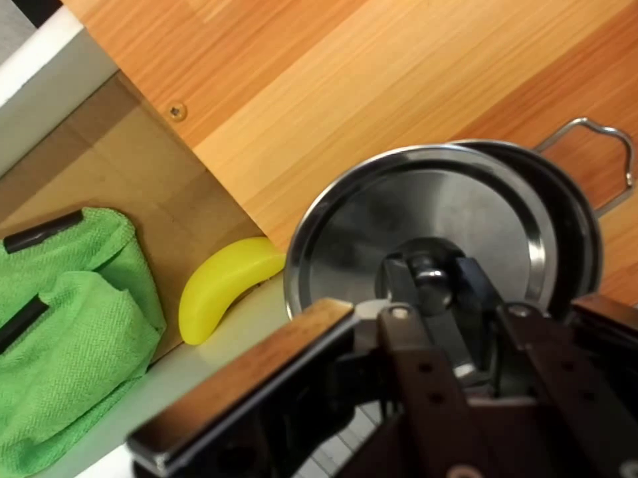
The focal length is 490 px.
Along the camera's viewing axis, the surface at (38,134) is 0.273 meters out.
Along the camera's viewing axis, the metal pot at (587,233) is 0.163 meters out.
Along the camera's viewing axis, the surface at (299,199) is 0.204 meters out.
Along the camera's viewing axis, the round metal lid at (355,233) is 0.176 meters out.
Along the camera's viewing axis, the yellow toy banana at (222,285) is 0.300 meters out.
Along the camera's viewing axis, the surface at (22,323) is 0.303 meters out.
